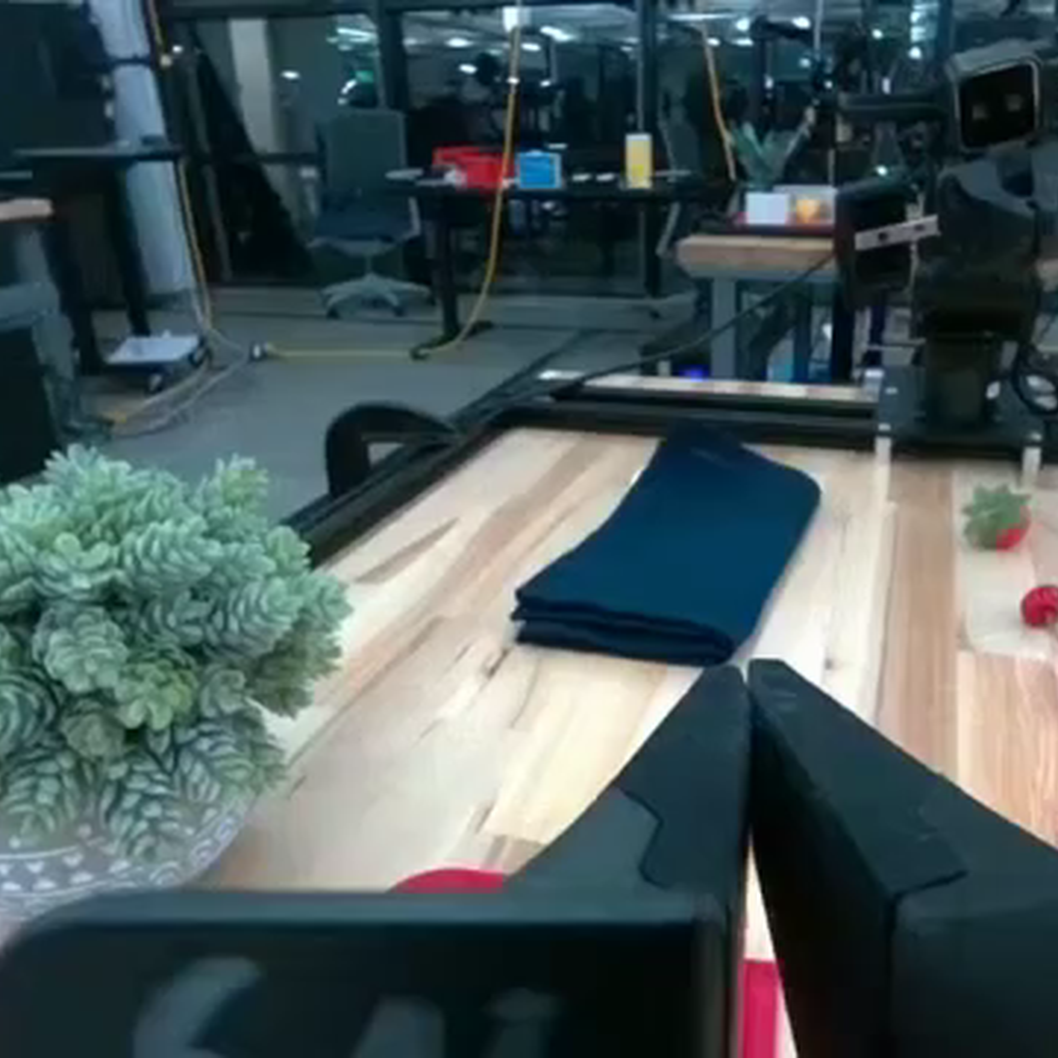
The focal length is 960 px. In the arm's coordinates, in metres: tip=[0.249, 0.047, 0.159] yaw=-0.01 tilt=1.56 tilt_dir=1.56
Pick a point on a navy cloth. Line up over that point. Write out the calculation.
Navy cloth: pixel (653, 592)
Spot straight below the gripper: below the image
Gap right in the image ~ -0.011 m
Gap up in the image ~ 0.354 m
Image right, in the arm's axes = (cos(yaw), sin(yaw)) = (cos(-0.01), sin(-0.01)) = (1.000, -0.010)
Image up, in the arm's axes = (-sin(yaw), cos(yaw)) = (0.010, 1.000)
Move = gap right * image right + gap up * image up = -0.011 * (1.000, -0.010) + 0.354 * (0.010, 1.000) = (-0.007, 0.354) m
Goal = tip + move = (0.249, 0.047) + (-0.007, 0.354) = (0.242, 0.401) m
Distance to move = sqrt((-0.007)**2 + 0.354**2) = 0.354 m
Lined up before the move (within 0.02 m)? 0.354 >= 0.02, so no
